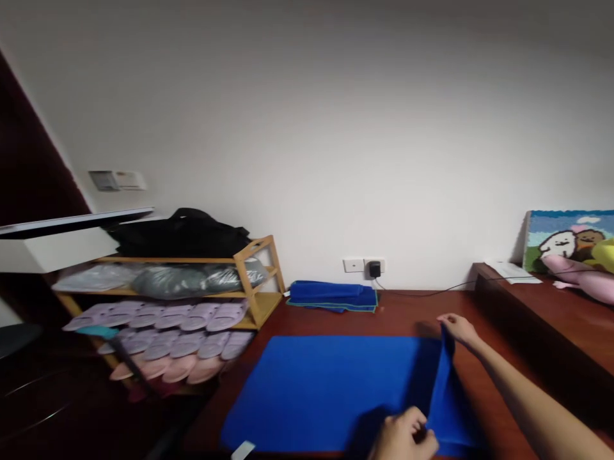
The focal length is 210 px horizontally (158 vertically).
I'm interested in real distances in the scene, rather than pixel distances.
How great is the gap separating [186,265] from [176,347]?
49.8cm

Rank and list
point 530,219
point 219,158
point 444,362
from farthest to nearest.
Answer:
point 219,158 > point 530,219 > point 444,362

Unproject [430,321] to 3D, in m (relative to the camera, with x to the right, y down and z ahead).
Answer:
(0.426, 0.426, 0.637)

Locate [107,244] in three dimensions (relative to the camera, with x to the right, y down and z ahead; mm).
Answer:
(-647, 65, 886)

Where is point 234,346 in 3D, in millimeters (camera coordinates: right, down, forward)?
(-265, 600, 897)

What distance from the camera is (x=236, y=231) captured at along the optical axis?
0.865 meters

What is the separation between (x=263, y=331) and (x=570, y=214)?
48.04 inches

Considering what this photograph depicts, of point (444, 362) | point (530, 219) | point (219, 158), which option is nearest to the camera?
point (444, 362)

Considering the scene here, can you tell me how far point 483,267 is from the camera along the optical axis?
678 mm

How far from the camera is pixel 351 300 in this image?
2.650 ft

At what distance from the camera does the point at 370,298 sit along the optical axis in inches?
31.84

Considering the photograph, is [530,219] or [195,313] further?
[195,313]

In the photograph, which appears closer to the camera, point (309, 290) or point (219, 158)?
point (309, 290)

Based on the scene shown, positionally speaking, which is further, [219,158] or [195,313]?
[219,158]

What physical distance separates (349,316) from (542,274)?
746 mm

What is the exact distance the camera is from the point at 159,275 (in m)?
0.808

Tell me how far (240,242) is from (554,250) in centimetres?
119.4

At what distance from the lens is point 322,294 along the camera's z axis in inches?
33.80

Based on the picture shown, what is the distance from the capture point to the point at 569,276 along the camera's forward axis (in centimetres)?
47.7

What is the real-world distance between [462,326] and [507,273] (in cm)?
39.8

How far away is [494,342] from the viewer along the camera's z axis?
1.621ft

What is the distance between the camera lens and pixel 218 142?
3.889 feet

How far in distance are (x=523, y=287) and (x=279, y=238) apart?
41.13 inches
